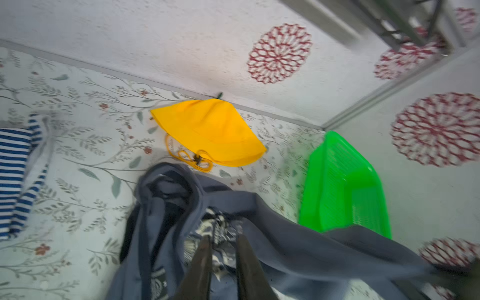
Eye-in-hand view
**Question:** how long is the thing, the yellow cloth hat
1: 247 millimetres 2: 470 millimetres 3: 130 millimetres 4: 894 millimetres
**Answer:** 1

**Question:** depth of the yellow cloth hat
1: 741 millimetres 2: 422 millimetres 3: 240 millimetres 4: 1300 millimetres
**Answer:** 2

